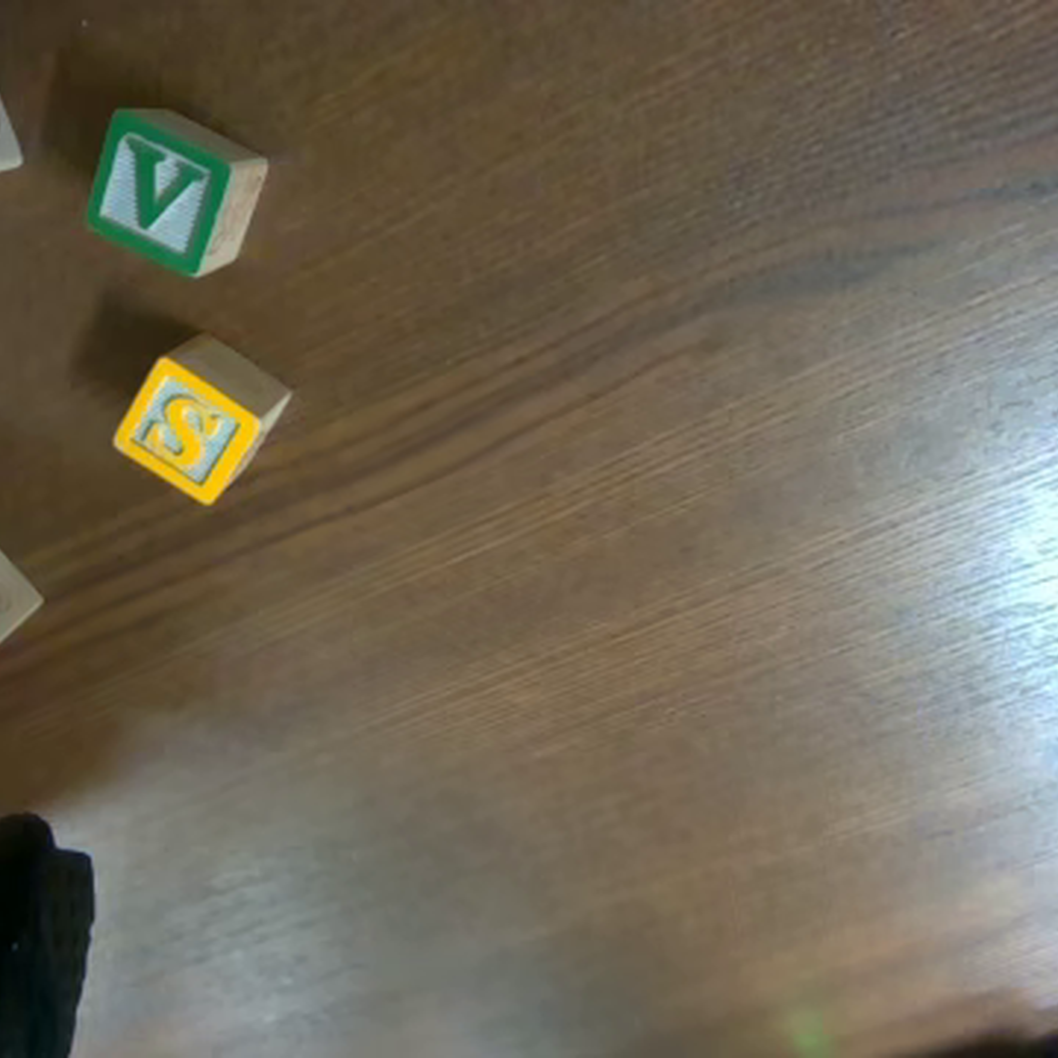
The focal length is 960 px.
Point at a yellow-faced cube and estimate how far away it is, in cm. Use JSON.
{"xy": [210, 401], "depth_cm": 24.8}
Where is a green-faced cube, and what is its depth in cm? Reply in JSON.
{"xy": [177, 177], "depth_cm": 22.5}
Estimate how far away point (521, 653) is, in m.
0.31
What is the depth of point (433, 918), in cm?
35.7
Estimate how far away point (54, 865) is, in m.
0.09
